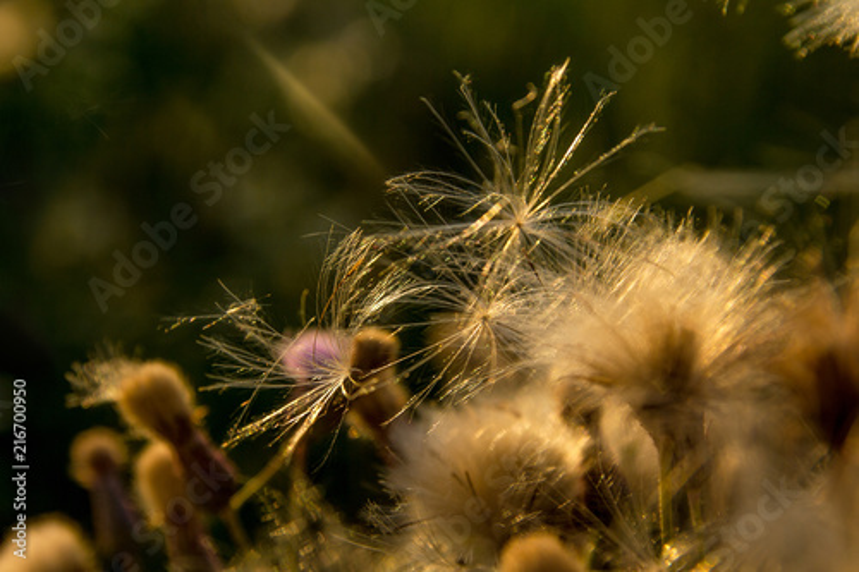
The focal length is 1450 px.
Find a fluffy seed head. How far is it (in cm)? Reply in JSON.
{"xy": [487, 478], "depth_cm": 17.9}
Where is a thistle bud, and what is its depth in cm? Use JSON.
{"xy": [177, 426], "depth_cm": 20.1}
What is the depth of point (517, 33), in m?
0.289
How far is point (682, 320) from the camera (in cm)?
16.9
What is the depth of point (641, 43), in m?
0.271
